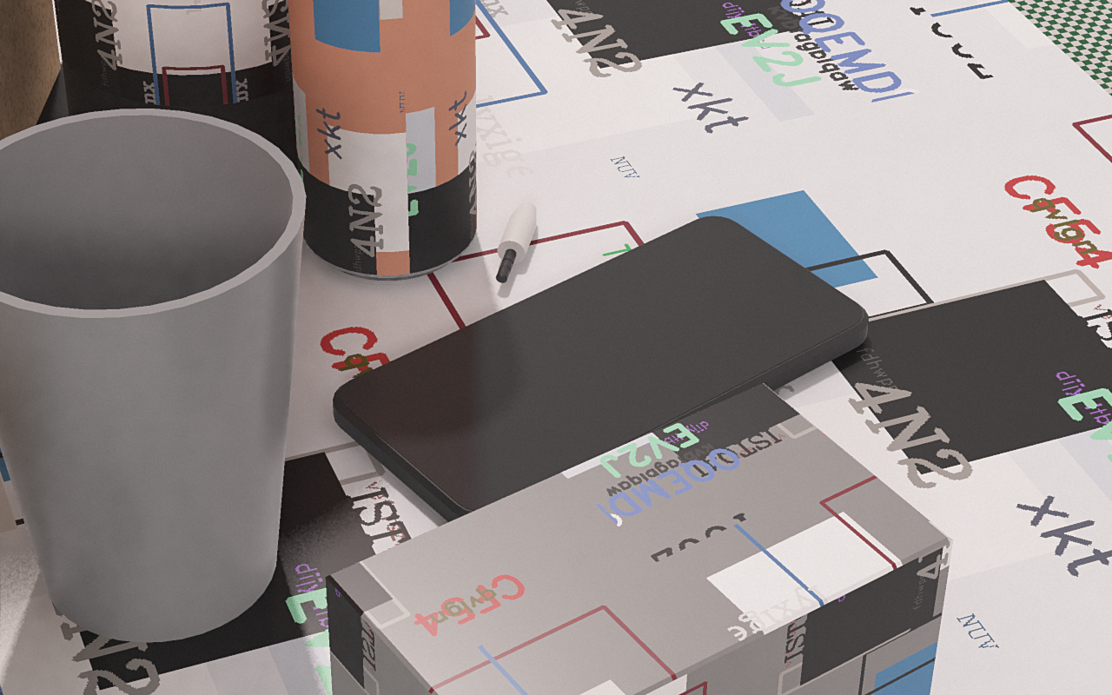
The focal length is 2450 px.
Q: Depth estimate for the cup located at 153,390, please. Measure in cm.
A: 54.7
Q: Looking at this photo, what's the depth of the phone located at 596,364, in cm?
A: 68.5
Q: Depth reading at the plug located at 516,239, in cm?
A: 73.2
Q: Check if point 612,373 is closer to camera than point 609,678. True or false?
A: false
